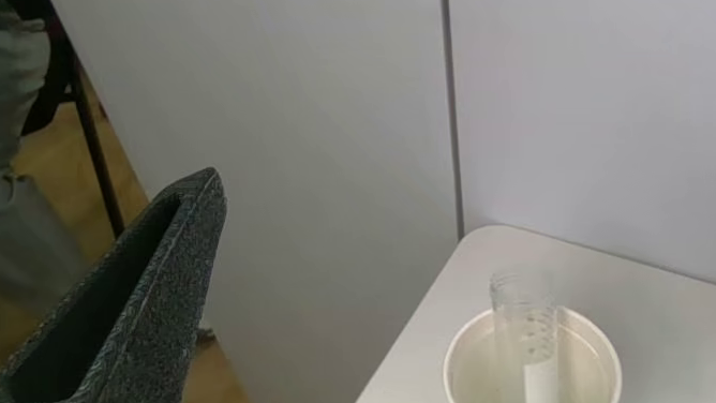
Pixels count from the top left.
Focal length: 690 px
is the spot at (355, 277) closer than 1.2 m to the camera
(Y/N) Y
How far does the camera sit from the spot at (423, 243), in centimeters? 60.5 cm
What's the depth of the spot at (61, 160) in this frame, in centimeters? 222.3 cm
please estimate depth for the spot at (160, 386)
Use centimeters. 9.7 cm
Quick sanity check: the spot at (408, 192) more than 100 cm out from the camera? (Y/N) N
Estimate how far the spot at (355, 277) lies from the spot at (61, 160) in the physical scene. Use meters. 1.760 m
